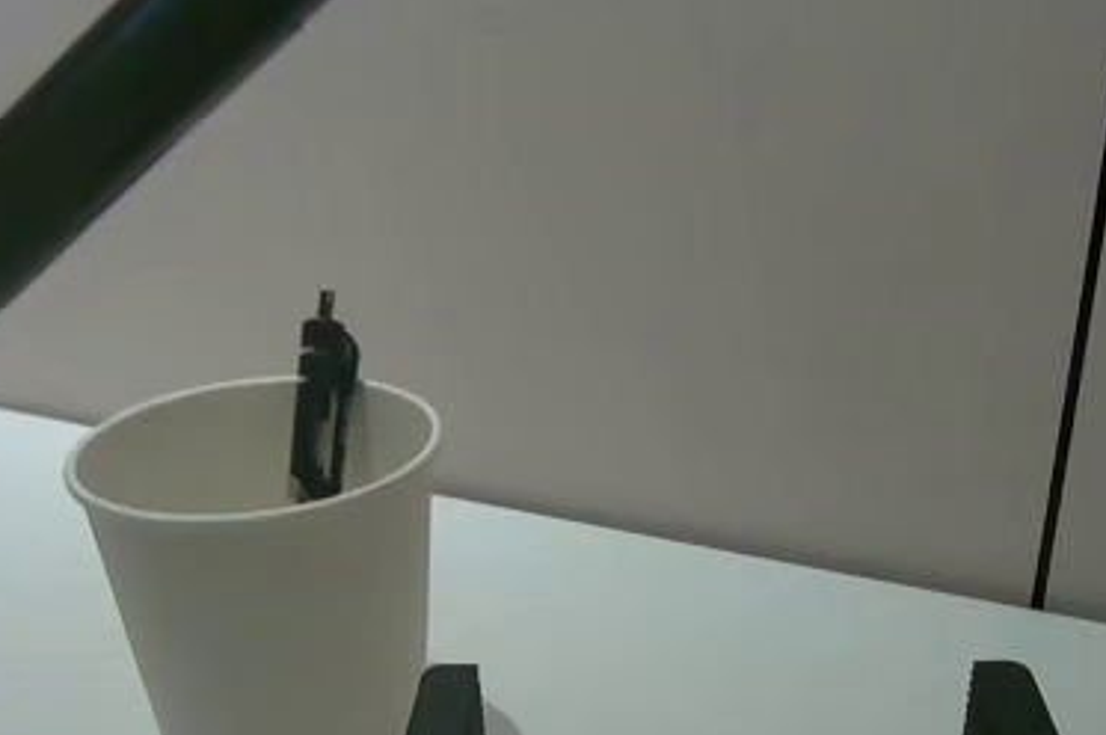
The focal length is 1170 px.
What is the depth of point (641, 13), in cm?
40.7
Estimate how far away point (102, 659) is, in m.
0.396
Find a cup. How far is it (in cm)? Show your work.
Location: (274, 614)
Endpoints: (140, 665), (429, 559)
Size in the image = sqrt((429 - 140)**2 + (665 - 559)**2) = 308 px
Actual size ~ 7.2 cm
Distance = focal length * actual size / size in the image = 1170 * 7.2 / 308 = 27.4 cm
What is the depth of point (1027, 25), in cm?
36.4
